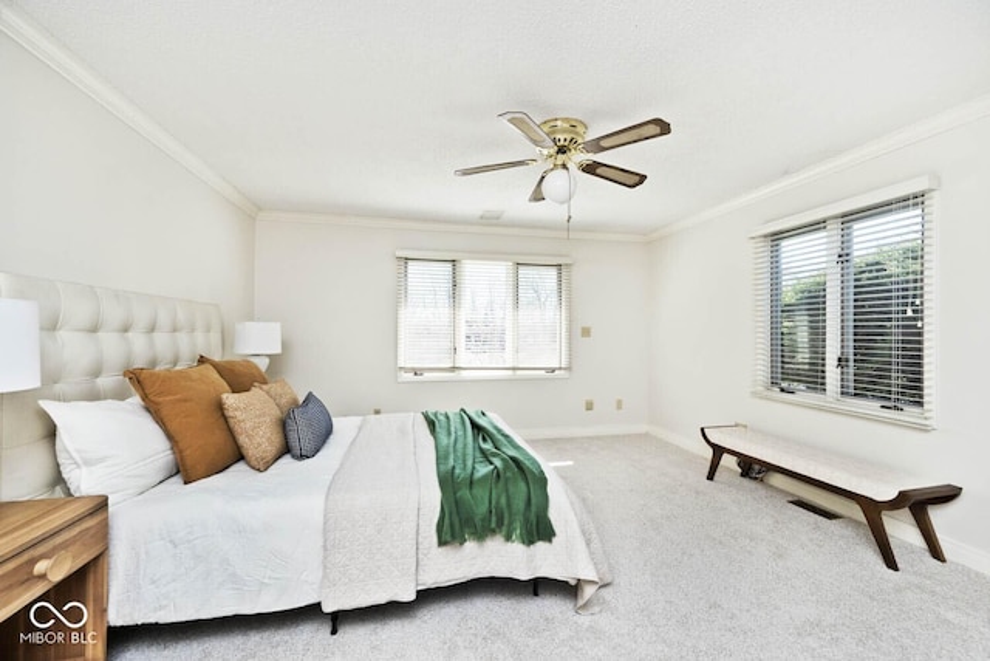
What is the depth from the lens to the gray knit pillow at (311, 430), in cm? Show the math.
Edges: (308, 392), (308, 459)
True span across the view ≈ 36.1 cm
Span in the image = 459 - 392 = 67 px
Focal length ≈ 430 px
Distance = focal length · true span / span in the image = 430 · 36.1 / 67 = 231.7 cm
